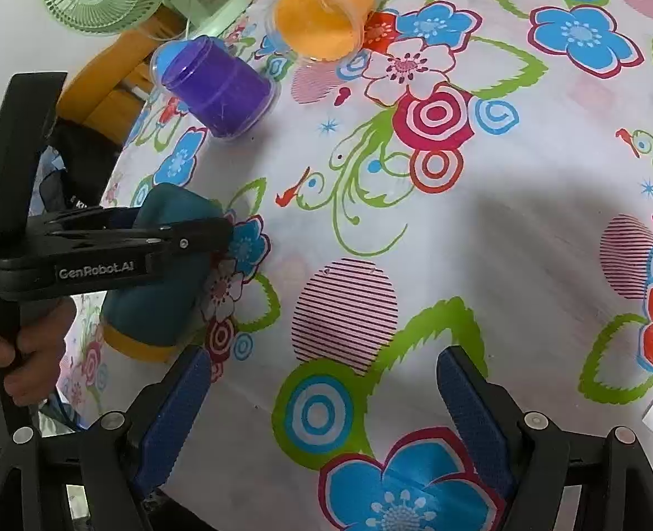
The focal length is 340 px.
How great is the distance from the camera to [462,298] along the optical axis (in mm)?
139

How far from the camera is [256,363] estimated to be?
0.185 meters

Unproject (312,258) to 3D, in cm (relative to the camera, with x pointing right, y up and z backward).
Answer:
(-0.8, 0.4, -18.8)

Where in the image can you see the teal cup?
(158, 290)

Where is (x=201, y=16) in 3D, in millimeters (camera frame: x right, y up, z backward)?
(-210, 418, -438)

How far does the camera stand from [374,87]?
210 millimetres

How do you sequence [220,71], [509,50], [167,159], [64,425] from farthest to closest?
[64,425] → [167,159] → [220,71] → [509,50]

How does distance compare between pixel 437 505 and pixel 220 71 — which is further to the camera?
pixel 220 71

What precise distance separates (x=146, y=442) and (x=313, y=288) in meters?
0.124

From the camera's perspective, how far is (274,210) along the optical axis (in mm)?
216

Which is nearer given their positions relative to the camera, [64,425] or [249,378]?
[249,378]

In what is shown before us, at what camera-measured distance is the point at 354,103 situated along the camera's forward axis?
0.698 feet

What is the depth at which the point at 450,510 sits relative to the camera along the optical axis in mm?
109

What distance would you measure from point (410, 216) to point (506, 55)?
128mm

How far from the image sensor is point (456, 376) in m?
0.099

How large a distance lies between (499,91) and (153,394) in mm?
214

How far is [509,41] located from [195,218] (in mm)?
230

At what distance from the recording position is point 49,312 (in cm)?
14.0
